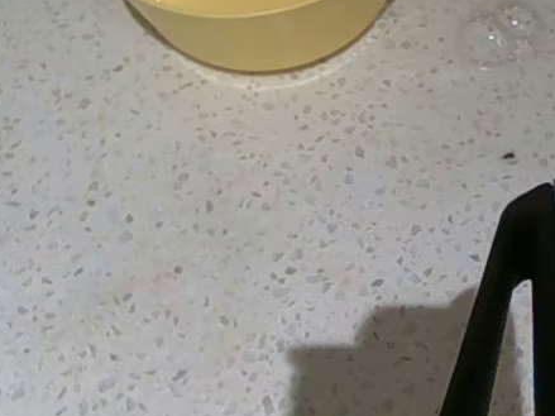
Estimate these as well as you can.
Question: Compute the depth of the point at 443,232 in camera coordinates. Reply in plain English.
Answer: 29.0 cm or so.

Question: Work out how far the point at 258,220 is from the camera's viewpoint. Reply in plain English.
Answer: Around 30.5 cm.

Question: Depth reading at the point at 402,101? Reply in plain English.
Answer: It's 32.1 cm away.

